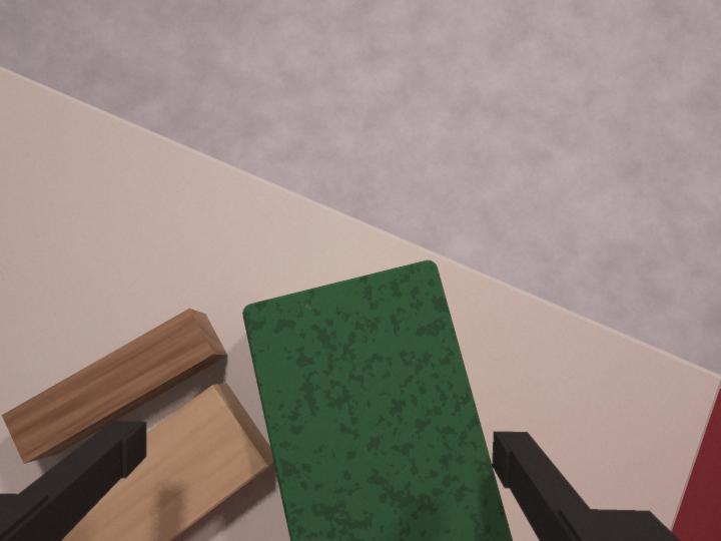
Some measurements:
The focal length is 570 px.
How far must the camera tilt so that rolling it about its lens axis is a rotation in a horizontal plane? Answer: 10°
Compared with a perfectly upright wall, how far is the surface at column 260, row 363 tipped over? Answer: 88°
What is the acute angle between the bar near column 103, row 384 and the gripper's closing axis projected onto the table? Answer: 32°
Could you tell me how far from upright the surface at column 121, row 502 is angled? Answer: 90°
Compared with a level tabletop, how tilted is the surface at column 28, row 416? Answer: 0°
